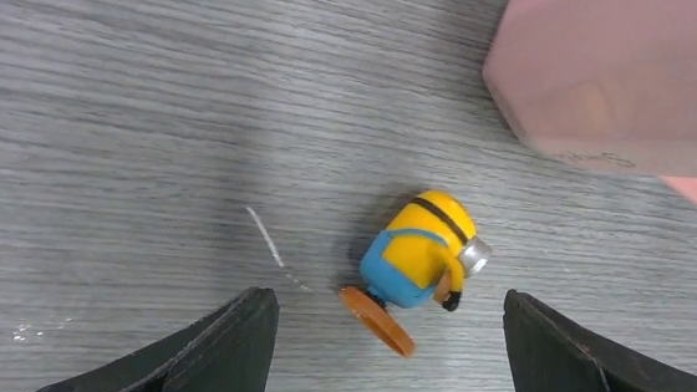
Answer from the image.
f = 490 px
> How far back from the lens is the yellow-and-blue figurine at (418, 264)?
It's about 6.3 inches away.
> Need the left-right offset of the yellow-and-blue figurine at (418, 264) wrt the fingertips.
Best guess: 0.4 inches to the right.
